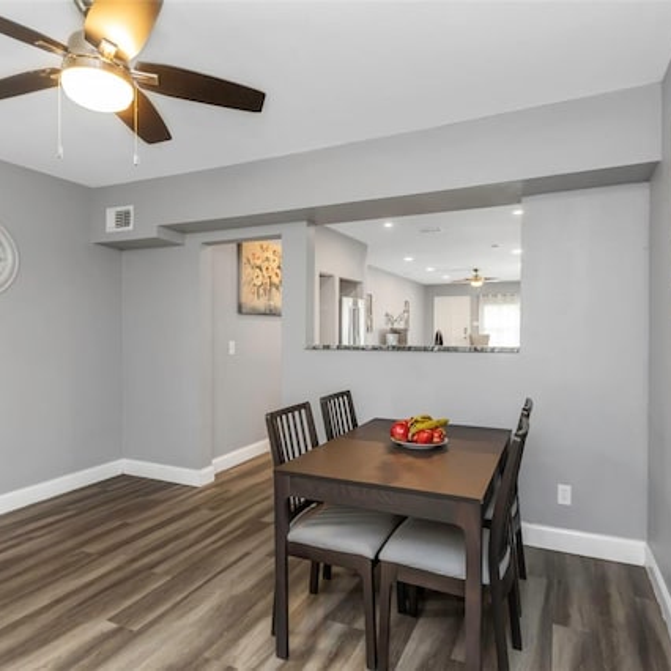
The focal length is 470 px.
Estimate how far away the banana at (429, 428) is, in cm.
226.0
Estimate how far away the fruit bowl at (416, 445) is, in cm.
218.9
